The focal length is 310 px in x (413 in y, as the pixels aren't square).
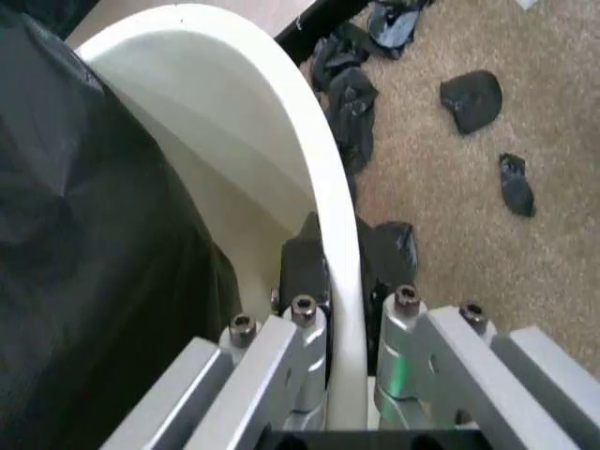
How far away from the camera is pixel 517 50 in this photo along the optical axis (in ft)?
1.139

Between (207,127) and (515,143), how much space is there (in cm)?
32.1

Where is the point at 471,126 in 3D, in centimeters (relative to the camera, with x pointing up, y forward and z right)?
(8.6, 34.5, 19.8)

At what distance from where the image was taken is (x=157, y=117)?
7.28 inches

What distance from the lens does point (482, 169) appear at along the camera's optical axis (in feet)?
1.086

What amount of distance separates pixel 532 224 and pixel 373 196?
16.0 centimetres

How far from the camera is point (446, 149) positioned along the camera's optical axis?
352 mm

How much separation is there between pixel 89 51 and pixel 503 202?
1.198 feet

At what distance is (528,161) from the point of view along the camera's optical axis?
0.315m

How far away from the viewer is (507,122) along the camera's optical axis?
1.092 feet

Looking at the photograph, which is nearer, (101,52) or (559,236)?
(101,52)

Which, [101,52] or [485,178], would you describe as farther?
[485,178]

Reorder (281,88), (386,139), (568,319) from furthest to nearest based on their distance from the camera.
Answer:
(386,139) > (568,319) > (281,88)

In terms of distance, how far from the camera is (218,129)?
18.3 cm

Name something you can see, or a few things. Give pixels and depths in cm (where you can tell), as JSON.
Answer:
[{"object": "bag", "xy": [84, 243]}, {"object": "trash bin", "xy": [272, 113], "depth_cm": 14.5}]

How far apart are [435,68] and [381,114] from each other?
7.8 centimetres

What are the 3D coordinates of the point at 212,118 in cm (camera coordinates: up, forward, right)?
(4.8, 17.9, -5.0)

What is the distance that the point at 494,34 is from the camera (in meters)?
0.363
